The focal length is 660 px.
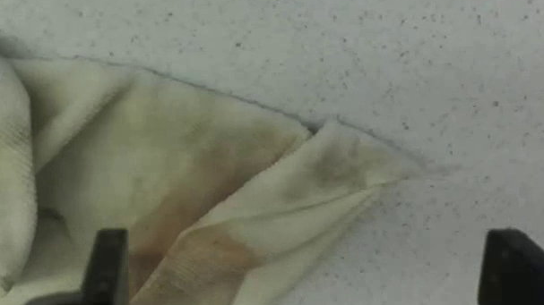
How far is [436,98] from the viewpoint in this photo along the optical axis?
0.348 meters

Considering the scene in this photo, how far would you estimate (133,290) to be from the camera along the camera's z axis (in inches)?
12.86

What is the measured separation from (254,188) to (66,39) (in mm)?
108

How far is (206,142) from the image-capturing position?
1.021 feet

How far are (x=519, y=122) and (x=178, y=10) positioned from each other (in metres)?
0.192

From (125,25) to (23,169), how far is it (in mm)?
80

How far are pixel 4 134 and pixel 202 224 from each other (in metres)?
0.102

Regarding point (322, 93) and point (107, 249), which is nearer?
point (107, 249)

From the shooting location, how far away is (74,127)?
275 mm

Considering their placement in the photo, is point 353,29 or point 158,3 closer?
point 158,3

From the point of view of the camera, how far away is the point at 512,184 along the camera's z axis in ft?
1.253

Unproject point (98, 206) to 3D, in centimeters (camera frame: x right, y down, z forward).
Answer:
(-8.3, 2.6, 30.6)

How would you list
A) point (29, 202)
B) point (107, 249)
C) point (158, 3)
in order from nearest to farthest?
point (107, 249)
point (29, 202)
point (158, 3)

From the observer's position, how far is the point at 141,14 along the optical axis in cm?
28.6

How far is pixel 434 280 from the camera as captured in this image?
38.9 centimetres

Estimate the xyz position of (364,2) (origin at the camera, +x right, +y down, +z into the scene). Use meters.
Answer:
(0.042, -0.070, 0.318)

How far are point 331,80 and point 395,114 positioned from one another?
1.61 inches

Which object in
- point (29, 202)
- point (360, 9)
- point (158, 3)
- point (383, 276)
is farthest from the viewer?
point (383, 276)

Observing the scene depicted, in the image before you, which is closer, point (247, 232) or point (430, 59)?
point (247, 232)

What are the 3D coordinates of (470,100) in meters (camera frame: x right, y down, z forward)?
(0.099, -0.026, 0.355)

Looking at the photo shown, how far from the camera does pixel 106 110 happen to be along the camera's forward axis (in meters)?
0.289

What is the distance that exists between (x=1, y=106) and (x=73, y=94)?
0.037 m

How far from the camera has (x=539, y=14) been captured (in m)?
0.349
